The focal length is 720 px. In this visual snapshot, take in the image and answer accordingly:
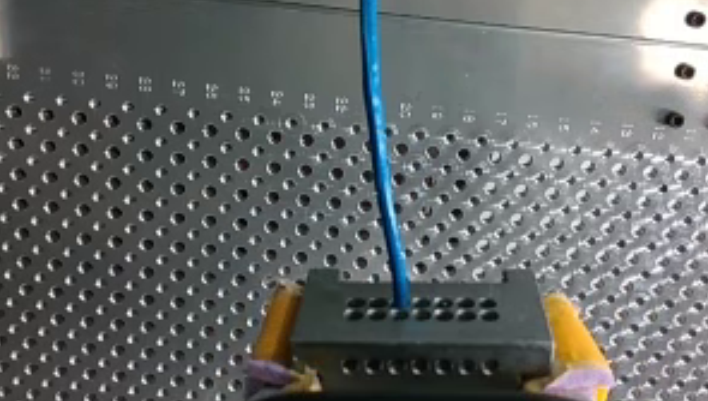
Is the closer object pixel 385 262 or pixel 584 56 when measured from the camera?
pixel 584 56

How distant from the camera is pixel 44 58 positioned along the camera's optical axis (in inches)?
17.90

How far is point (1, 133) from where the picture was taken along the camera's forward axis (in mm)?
471

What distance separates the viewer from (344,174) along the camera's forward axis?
46.4 centimetres

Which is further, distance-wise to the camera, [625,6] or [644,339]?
[644,339]

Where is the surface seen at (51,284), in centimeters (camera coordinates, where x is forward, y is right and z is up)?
(50.0, -20.0, -5.6)

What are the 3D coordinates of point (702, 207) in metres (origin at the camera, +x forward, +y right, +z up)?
(0.454, 0.226, -0.005)

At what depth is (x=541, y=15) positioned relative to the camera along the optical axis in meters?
0.42

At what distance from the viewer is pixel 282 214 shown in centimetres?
47.4

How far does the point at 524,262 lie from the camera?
477 millimetres

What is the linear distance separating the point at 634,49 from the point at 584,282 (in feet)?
0.51

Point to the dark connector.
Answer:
(418, 332)

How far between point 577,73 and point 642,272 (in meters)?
0.14

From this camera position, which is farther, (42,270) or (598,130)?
(42,270)

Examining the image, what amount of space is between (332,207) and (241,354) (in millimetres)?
125

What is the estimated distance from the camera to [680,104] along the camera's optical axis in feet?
1.42

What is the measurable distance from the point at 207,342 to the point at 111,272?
0.08 meters

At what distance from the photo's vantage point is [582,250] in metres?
0.47
